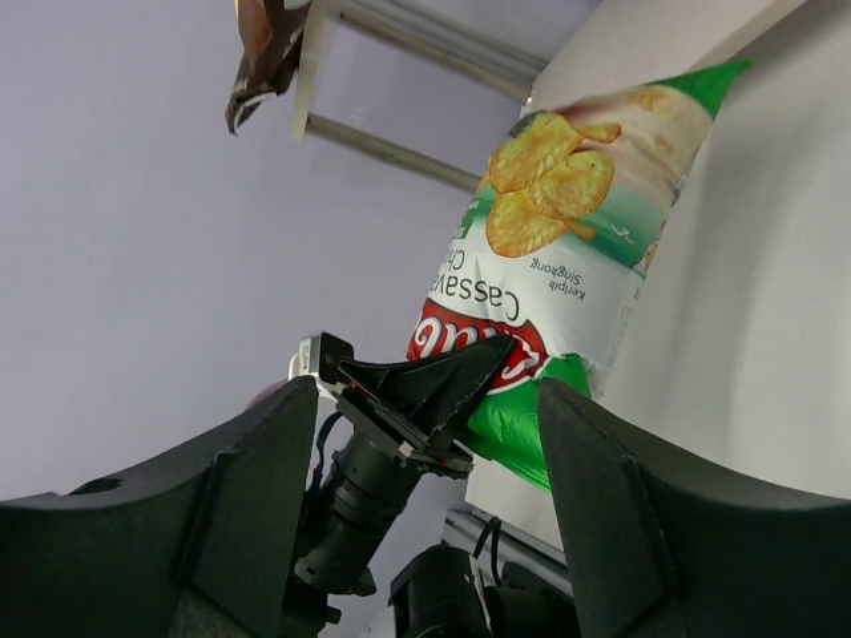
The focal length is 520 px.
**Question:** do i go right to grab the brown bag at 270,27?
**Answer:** no

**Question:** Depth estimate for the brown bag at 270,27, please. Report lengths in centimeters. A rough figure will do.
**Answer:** 38 cm

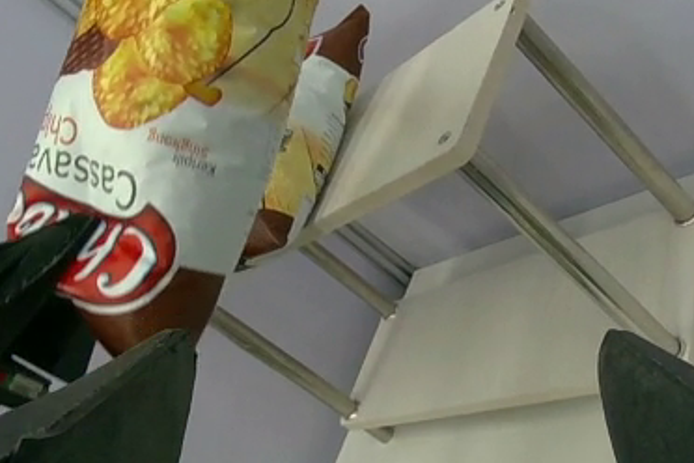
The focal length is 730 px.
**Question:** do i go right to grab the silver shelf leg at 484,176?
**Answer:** yes

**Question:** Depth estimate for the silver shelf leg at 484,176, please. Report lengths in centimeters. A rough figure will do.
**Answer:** 51 cm

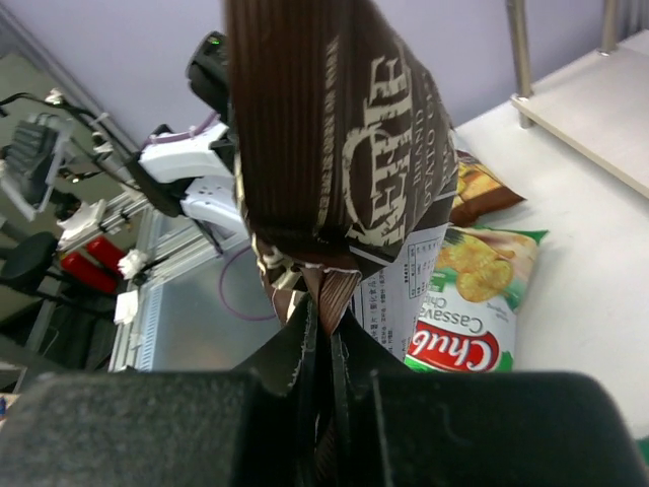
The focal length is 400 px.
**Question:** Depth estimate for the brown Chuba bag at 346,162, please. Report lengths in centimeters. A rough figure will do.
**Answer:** 9 cm

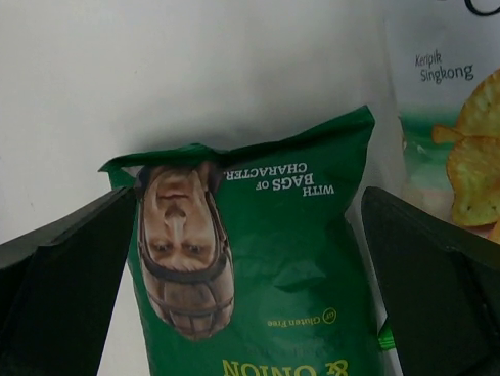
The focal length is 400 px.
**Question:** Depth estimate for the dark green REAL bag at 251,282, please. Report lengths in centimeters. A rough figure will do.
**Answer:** 22 cm

